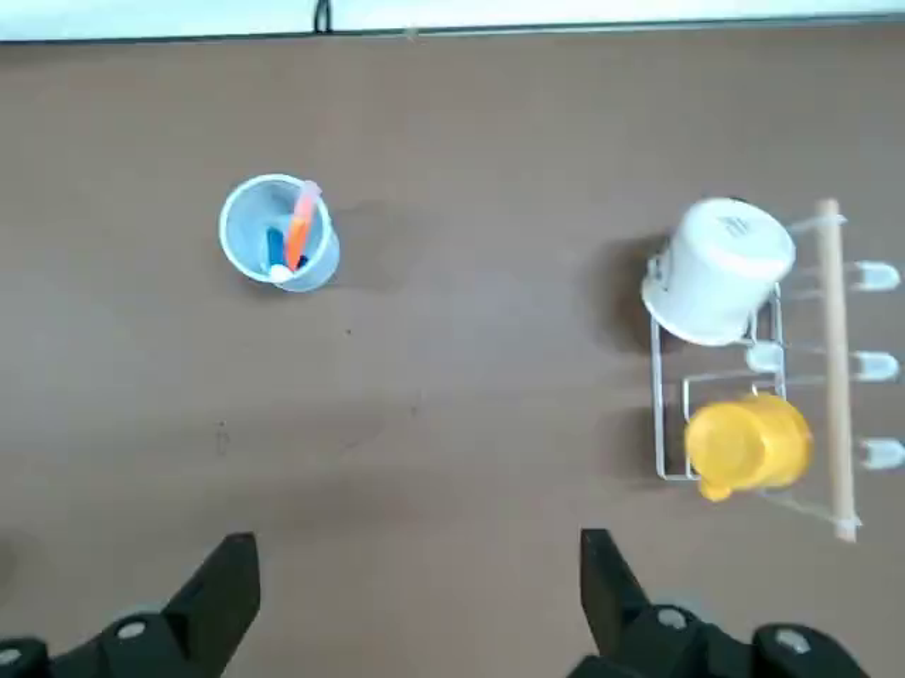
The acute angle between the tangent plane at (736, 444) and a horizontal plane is 51 degrees.
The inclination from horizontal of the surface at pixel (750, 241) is 33 degrees.
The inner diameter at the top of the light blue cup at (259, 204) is 3 in.
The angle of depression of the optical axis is 87 degrees.
